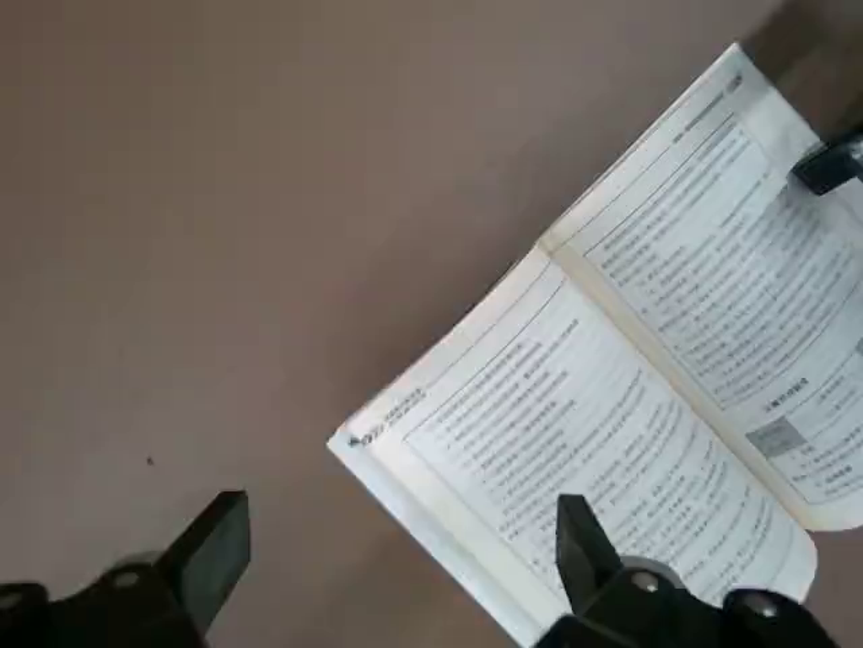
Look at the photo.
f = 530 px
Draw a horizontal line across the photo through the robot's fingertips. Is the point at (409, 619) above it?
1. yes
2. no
2.
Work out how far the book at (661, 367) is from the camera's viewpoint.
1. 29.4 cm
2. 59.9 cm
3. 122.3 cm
1.
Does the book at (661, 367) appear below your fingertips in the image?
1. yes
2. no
2.
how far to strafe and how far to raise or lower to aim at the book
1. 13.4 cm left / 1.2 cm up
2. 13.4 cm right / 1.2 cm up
2.
